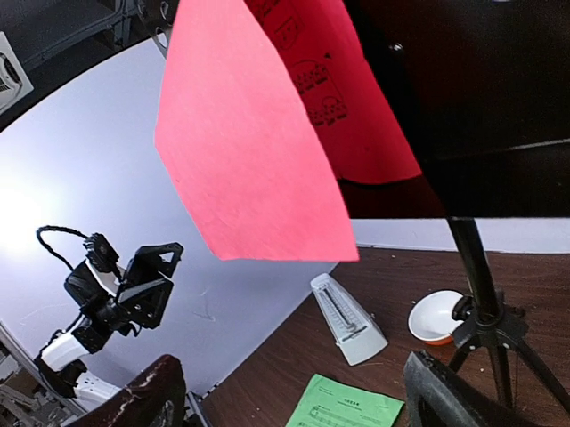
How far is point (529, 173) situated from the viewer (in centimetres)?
8.1

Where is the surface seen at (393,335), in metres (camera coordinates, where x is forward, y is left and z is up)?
(0.579, -0.221, -0.264)

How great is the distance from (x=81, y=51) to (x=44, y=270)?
2.952m

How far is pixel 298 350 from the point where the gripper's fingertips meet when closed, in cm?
68.5

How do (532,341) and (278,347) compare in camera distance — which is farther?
(278,347)

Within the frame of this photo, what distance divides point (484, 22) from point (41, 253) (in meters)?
0.895

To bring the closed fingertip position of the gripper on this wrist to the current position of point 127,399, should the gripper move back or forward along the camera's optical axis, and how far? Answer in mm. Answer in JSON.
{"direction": "back", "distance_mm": 32}

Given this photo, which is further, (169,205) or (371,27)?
(169,205)

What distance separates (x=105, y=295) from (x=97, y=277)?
7.0cm

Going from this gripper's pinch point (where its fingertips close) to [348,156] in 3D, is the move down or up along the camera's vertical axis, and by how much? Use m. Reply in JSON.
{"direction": "up", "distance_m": 0.083}

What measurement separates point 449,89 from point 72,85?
90.5 centimetres

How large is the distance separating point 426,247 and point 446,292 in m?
0.261

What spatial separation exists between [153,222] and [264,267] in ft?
1.166

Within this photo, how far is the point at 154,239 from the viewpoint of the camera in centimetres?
75.4

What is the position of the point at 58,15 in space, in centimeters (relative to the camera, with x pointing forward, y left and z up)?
(190.2, 224.8, 190.9)

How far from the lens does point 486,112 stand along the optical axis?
89 mm

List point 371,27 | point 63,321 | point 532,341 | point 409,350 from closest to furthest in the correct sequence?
point 371,27 → point 532,341 → point 409,350 → point 63,321

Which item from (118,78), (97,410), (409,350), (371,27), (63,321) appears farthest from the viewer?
(118,78)

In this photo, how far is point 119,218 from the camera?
709 mm

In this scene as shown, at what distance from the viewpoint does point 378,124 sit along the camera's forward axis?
0.411 feet

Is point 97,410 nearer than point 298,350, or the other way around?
point 97,410

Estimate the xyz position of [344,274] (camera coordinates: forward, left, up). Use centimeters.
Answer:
(90.0, -16.8, -19.3)

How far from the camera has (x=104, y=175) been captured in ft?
2.268

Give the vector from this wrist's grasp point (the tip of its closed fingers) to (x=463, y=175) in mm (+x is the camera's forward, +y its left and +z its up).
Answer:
(12, -66, 69)

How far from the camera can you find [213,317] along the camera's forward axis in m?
0.823

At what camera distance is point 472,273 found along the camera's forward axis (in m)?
0.188

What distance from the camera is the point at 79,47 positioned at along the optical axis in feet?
7.596
